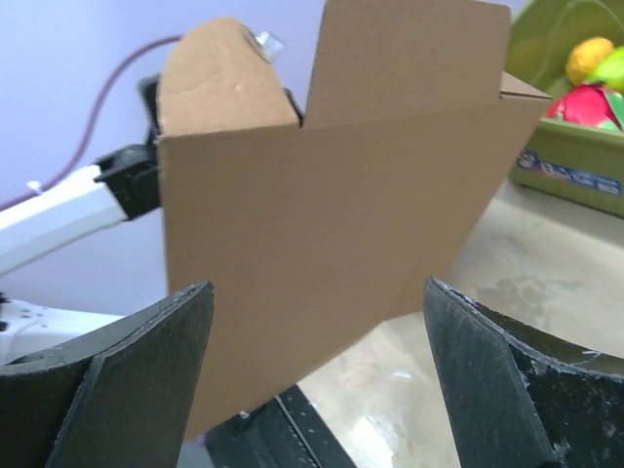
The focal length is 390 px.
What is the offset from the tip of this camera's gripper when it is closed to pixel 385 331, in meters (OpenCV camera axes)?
(0.094, 0.111, 0.390)

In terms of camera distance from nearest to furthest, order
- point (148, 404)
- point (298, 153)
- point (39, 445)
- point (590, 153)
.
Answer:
point (39, 445)
point (148, 404)
point (298, 153)
point (590, 153)

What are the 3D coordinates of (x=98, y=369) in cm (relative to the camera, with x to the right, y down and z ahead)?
(-4.2, 2.5, 7.2)

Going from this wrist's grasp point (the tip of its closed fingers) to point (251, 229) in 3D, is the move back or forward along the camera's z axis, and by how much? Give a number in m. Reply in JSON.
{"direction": "forward", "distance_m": 0.032}

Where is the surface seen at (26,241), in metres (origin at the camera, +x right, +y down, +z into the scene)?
(-0.293, 0.001, 0.379)

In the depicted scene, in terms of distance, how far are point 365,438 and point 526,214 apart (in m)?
0.364

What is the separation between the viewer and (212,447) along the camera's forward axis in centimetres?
57.9

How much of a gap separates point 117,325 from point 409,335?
0.467 metres

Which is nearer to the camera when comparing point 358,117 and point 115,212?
point 358,117

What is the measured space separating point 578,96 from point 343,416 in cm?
49.1

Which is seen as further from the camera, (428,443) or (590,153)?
(428,443)

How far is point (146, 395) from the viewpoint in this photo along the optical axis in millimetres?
92

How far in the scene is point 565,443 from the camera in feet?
0.214

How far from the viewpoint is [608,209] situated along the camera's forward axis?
17.40 inches

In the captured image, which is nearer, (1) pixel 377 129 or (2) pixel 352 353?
(1) pixel 377 129

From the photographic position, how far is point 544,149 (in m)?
0.428

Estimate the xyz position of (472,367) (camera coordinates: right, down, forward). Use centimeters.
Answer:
(4.0, 3.4, 10.1)

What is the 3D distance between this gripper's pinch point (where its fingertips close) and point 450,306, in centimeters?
5.3

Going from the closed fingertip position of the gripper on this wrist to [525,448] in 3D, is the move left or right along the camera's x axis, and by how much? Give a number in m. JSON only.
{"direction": "right", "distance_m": 0.042}

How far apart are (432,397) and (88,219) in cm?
43.6

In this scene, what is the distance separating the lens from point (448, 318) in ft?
0.390

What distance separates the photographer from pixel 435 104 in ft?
0.703

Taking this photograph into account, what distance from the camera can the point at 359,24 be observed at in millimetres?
157

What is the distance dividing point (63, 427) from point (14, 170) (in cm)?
64.9

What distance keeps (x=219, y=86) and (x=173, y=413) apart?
11.2 centimetres

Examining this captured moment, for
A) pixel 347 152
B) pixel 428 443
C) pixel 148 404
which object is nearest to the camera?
pixel 148 404

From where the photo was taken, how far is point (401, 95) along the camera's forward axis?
0.629 feet
